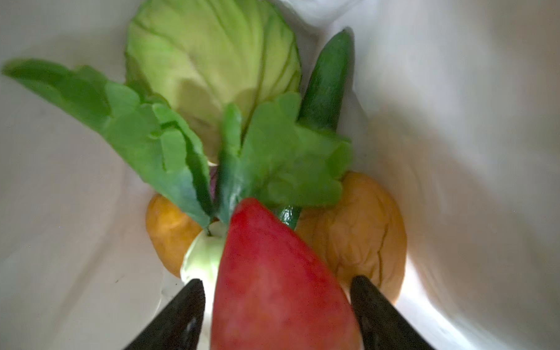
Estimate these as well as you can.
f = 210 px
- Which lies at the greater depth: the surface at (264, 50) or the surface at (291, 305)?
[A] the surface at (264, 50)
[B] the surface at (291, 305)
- [A] the surface at (264, 50)
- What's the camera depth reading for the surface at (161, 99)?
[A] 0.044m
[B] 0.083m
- [B] 0.083m
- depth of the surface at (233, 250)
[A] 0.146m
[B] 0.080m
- [B] 0.080m
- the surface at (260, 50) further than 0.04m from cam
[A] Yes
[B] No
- [A] Yes
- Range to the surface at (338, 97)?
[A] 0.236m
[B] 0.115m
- [B] 0.115m
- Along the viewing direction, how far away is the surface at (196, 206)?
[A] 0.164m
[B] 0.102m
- [B] 0.102m
